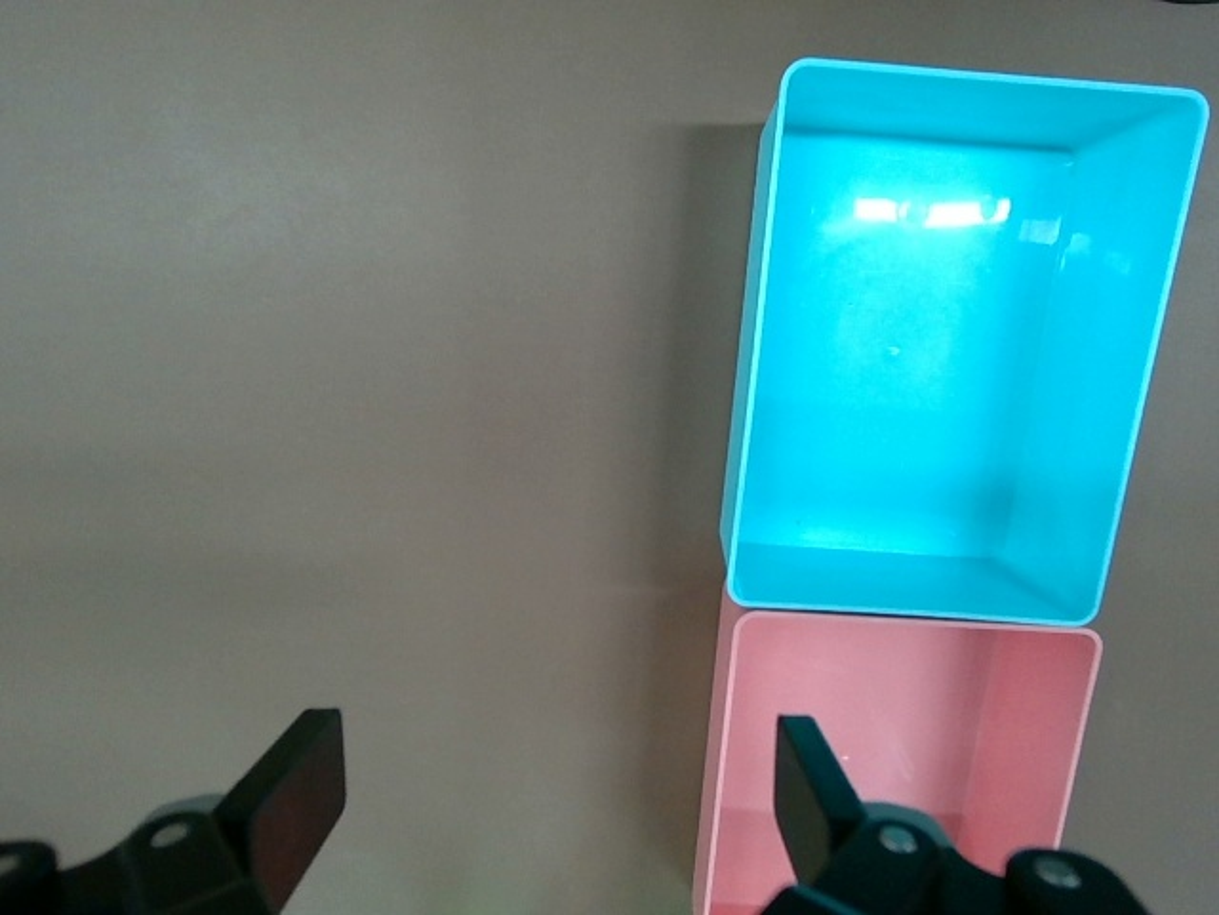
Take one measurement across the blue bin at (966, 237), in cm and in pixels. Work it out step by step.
Physical size ≈ 32.3 cm
Opposite edges: (933, 614), (989, 74)
Size in pixels = √((989 − 933)² + (614 − 74)²) = 543 px
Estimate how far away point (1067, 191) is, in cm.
50.6
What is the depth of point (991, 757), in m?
0.574
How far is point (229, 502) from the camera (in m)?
0.551
